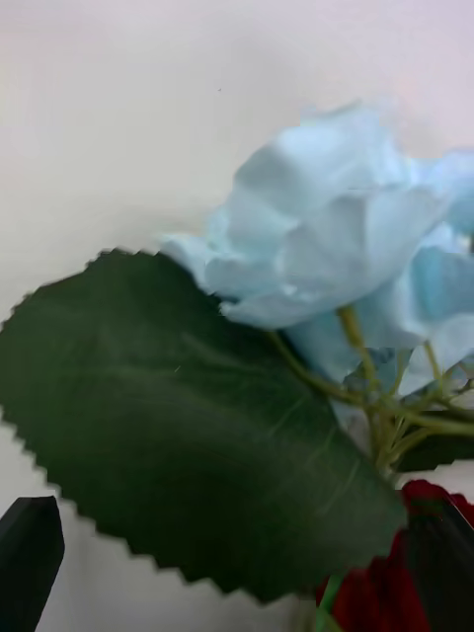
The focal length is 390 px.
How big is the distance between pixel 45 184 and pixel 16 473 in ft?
0.326

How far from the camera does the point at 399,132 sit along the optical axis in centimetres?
18.1

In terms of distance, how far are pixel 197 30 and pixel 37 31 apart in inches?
2.36

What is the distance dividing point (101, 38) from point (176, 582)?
0.669 feet

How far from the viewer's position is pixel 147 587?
13.8 cm

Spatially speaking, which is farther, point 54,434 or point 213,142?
point 213,142

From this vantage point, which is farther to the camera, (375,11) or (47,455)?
(375,11)

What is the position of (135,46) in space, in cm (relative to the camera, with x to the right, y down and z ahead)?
(-3.8, -10.3, 14.7)

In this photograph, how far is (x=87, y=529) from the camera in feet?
0.438

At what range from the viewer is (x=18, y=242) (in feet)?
0.431

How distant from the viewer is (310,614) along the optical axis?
157mm

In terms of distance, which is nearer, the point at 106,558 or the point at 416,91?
the point at 106,558

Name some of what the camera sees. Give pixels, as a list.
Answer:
- blue flower [336,257]

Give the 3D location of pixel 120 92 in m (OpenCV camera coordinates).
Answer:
(-0.043, -0.084, 0.144)

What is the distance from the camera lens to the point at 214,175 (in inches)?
6.03

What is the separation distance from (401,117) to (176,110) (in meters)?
0.108

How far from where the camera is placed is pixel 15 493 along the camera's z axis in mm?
127

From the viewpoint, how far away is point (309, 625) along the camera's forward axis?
15.6 centimetres
